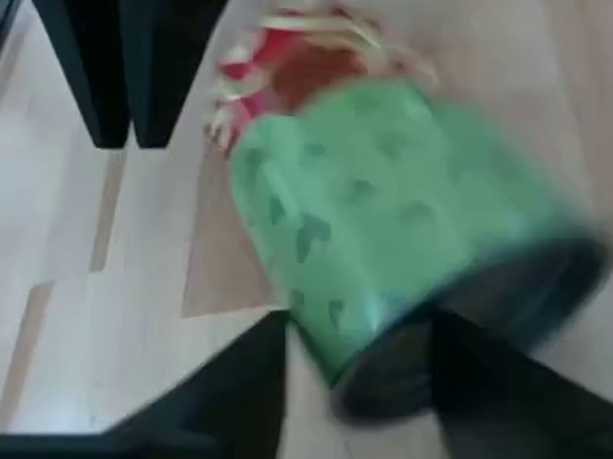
Operator: Determine the lateral and vertical displacement of the end effector required to align it with the green-labelled can located at <408, 222> in the end effector's frame. A rough figure will do.
Robot: Right by 7 mm, then up by 28 mm
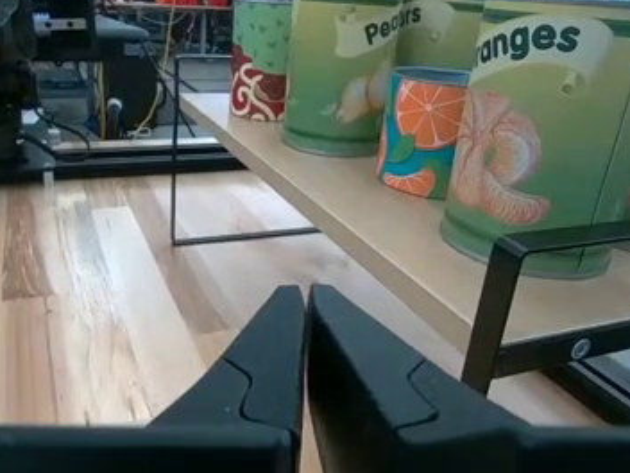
Operator: Determine the lateral and vertical displacement of the end effector required to align it with the green-labelled can located at <573, 51> in the end effector's frame. A rough figure will do.
Robot: Right by 104 mm, then up by 37 mm
